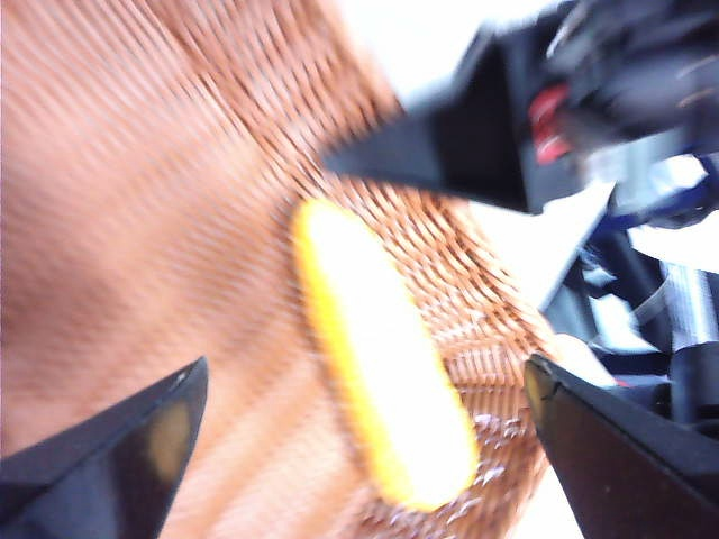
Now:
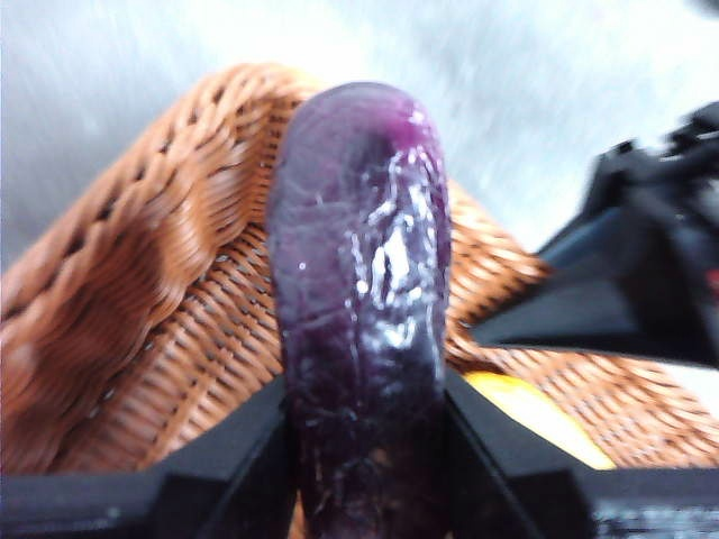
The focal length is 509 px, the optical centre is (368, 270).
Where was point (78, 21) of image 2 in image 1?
out of view
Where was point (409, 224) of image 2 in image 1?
moved
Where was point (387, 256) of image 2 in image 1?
moved
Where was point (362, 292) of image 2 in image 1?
moved
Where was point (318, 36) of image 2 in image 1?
out of view
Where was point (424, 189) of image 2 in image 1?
moved
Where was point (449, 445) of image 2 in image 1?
on the gripper
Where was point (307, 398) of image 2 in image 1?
moved
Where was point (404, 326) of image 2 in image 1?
moved
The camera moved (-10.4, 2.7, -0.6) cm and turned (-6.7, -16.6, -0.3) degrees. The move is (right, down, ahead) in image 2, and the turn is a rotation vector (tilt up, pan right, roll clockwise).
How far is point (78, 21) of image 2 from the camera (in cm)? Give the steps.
Same point in image 1: out of view, so can't triangulate
Depth by eye ~ 27.6 cm
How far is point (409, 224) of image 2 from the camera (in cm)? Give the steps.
Same point in image 1: it moved, so can't triangulate
Depth by eye ~ 7.9 cm
